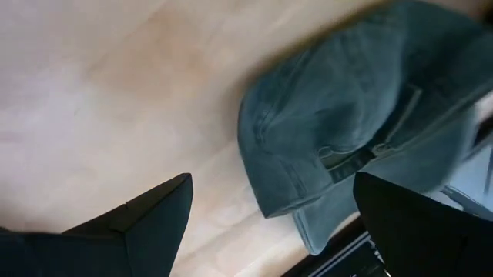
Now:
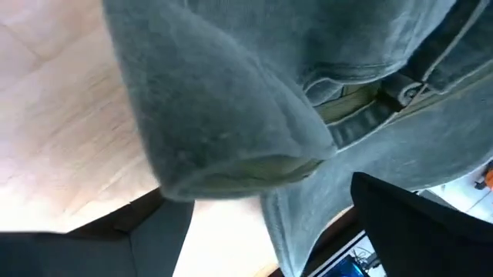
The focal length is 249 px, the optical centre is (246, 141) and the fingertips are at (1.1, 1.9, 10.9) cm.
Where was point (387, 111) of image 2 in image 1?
[367, 157]
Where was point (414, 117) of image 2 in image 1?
[389, 159]
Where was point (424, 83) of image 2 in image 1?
[386, 144]
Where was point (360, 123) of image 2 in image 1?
[352, 165]
